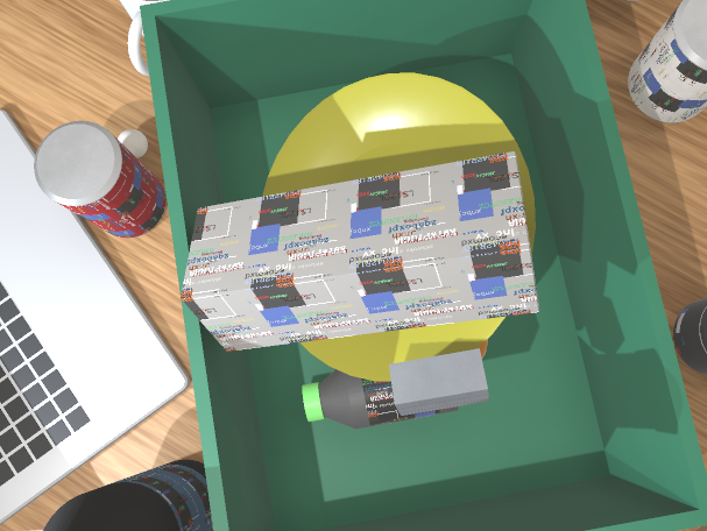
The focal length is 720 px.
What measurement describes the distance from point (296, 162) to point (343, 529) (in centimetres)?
29.6

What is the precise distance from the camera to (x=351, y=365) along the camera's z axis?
53.5 cm

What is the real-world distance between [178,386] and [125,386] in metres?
0.046

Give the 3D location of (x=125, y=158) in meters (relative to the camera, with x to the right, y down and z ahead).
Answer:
(-0.172, -0.080, 0.542)

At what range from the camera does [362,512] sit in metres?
0.596

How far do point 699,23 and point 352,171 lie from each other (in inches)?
11.26

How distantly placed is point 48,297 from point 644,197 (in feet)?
1.743

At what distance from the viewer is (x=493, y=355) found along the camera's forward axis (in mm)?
614

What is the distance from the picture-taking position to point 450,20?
578 mm

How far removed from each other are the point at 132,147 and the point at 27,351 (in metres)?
0.198

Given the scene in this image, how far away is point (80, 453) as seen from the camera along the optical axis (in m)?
0.602

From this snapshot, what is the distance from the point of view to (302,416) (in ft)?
2.004

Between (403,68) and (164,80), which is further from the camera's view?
(403,68)

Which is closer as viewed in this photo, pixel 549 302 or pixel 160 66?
pixel 160 66

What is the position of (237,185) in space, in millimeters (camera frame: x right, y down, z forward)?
(-105, -72, 647)

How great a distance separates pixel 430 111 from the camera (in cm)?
52.0

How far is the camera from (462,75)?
0.658m

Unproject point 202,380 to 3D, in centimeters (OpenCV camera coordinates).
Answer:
(-9.5, 7.2, 45.3)

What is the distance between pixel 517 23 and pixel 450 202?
10.47 inches

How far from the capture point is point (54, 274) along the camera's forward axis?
62.9 centimetres
